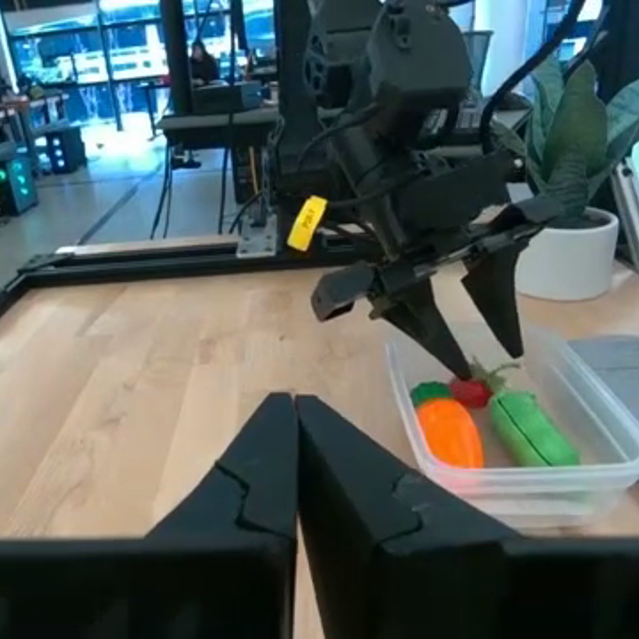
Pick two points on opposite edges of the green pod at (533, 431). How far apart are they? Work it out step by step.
Physical size ≈ 3.0 cm
Edges: (510, 450), (549, 420)
Size in the image = √((549 - 510)² + (450 - 420)²) = 49 px
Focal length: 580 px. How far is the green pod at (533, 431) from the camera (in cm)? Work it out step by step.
Depth = focal length × physical size / size in the image = 580 × 3.0 / 49 = 35.5 cm
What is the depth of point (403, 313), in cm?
39.5
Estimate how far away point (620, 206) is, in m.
0.636
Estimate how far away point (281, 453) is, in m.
0.080
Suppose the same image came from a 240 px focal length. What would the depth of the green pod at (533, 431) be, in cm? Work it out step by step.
Depth = focal length × physical size / size in the image = 240 × 3.0 / 49 = 14.7 cm
